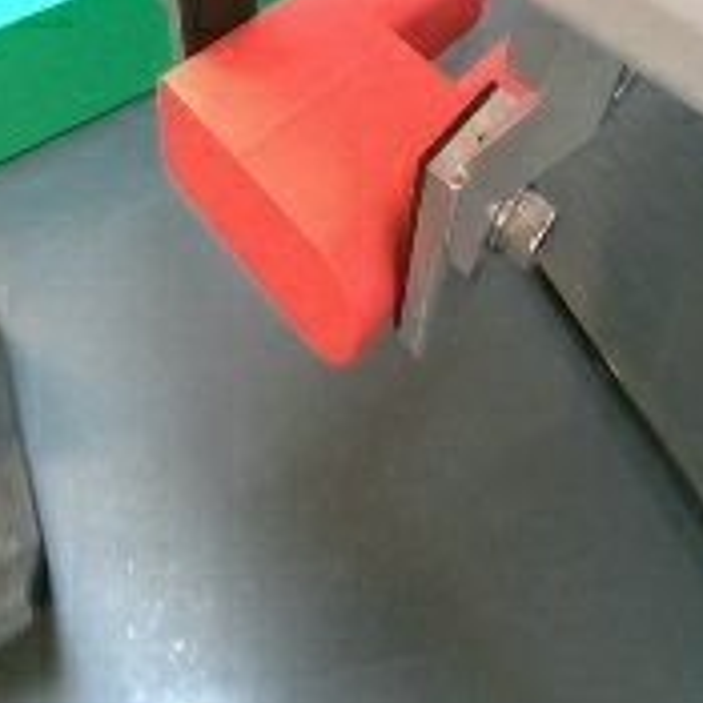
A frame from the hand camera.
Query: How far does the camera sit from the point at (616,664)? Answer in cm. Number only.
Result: 20.6
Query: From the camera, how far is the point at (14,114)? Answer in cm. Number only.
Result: 26.2
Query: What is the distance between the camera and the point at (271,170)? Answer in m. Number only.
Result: 0.132
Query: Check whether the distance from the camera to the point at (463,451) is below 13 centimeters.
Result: nope
